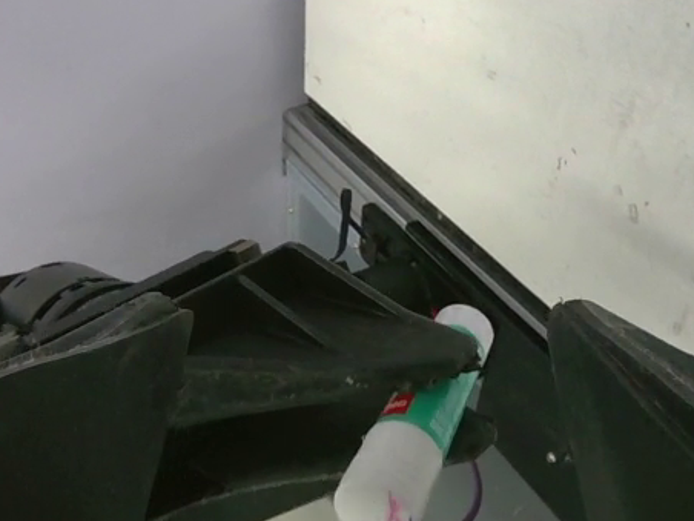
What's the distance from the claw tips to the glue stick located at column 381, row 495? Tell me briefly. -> The glue stick located at column 381, row 495 lies roughly 0.042 metres from the fingertips.
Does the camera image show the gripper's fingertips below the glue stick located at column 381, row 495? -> No.
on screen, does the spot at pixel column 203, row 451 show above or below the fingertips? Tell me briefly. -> In the image, the spot at pixel column 203, row 451 is below the fingertips.
